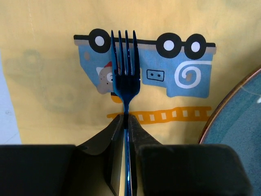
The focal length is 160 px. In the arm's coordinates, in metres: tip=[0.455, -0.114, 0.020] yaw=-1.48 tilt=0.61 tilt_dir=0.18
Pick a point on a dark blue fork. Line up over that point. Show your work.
Dark blue fork: at (126, 85)
Going straight down, the gripper lands at: (125, 117)
Error right in the image ≈ 0.002 m
Error up in the image ≈ 0.032 m
Image right, in the arm's axes = (cos(yaw), sin(yaw)) = (cos(-1.48), sin(-1.48)) = (0.091, -0.996)
Image up, in the arm's axes = (-sin(yaw), cos(yaw)) = (0.996, 0.091)
Move = error right × image right + error up × image up = 0.002 × (0.091, -0.996) + 0.032 × (0.996, 0.091) = (0.032, 0.001) m
Goal = tip + move = (0.455, -0.114) + (0.032, 0.001) = (0.487, -0.113) m
Distance to move = √(0.032² + 0.001²) = 0.032 m
Already lined up (within 0.02 m)? 0.032 ≥ 0.02, so no
